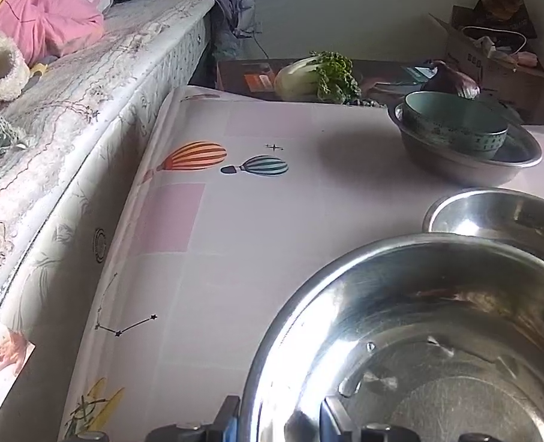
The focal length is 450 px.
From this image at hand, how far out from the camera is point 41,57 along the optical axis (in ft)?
2.123

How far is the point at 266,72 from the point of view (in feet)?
2.698

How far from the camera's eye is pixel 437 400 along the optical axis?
159mm

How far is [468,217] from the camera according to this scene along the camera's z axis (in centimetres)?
33.0

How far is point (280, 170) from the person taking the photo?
41.9 cm

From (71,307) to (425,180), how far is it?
0.375 metres

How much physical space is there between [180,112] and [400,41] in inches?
62.56

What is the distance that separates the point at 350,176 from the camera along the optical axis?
1.356ft

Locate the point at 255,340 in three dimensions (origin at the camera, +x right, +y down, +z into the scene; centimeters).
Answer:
(-1.0, 7.0, 25.6)

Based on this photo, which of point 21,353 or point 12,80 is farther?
point 12,80

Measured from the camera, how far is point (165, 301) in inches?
10.99

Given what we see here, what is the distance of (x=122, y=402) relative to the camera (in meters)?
0.217

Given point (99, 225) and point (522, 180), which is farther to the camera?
point (99, 225)

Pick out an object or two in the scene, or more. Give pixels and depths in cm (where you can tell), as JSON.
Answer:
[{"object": "wide steel plate", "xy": [541, 228], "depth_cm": 32.9}, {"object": "teal bowl", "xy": [454, 123]}, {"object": "steel basin", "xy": [466, 162], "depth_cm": 37.6}, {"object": "table", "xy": [230, 228], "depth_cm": 34.4}]

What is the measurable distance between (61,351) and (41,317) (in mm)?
47

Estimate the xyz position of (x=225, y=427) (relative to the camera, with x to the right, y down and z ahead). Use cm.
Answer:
(-1.2, 5.1, 10.3)

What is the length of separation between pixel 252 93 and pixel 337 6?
132.2 centimetres

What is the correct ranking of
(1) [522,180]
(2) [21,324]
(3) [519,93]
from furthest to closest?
(3) [519,93] > (1) [522,180] > (2) [21,324]
